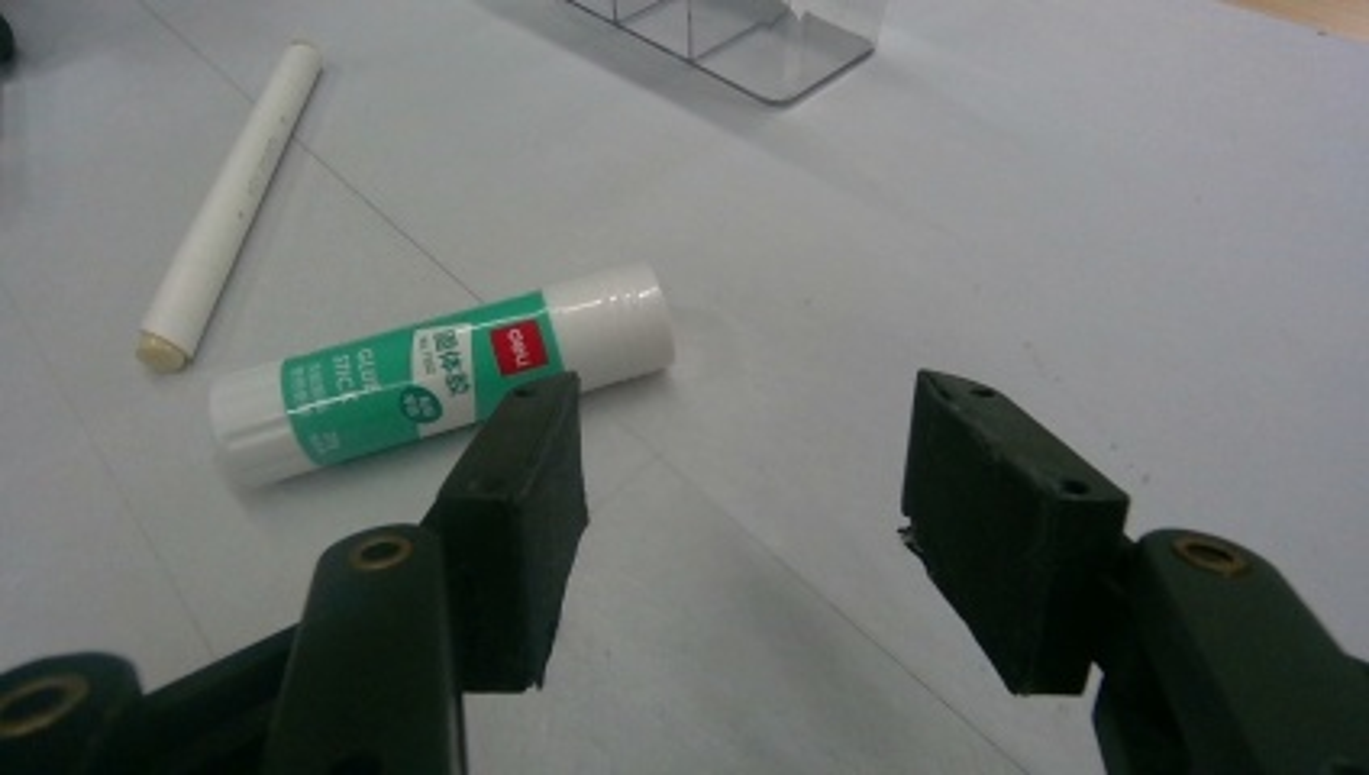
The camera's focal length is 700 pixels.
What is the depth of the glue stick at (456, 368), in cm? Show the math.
Real span ≈ 9.6 cm
Edge pixels: (218, 437), (662, 310)
Span in the image = √((662 - 218)² + (437 - 310)²) = 462 px
Depth = focal length × real span / span in the image = 700 × 9.6 / 462 = 14.5 cm
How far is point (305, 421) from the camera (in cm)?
14.5
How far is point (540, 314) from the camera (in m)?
0.152
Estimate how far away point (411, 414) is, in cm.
14.9
